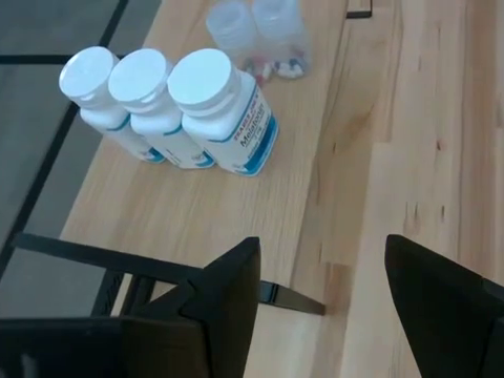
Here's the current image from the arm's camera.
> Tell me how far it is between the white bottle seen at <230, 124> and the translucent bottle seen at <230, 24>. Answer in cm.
The distance is about 9.1 cm.
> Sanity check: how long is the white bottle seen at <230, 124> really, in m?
It measures roughly 0.086 m.
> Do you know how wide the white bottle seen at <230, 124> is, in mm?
Around 50 mm across.
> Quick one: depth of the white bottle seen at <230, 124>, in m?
I'd say 0.200 m.
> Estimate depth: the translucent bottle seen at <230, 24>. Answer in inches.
The camera is 9.5 in from the translucent bottle seen at <230, 24>.
